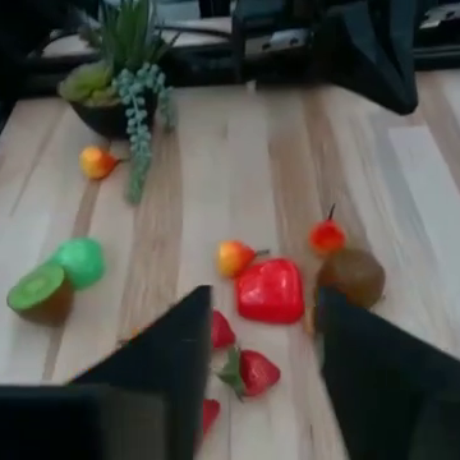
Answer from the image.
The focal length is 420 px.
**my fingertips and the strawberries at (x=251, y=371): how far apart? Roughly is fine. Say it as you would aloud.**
Eighteen centimetres.

